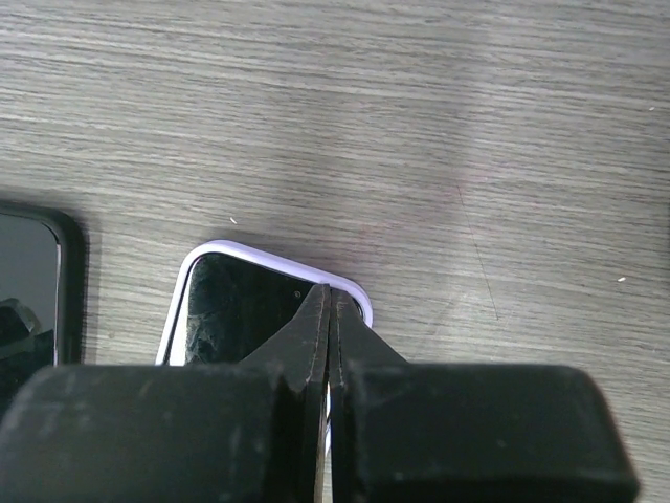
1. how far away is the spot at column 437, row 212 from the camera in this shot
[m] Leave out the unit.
0.157
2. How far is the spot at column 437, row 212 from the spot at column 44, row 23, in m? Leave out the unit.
0.161
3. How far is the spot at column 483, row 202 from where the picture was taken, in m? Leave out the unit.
0.156
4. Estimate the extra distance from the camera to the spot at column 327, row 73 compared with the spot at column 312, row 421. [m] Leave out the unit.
0.087
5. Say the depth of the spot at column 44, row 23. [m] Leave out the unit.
0.149
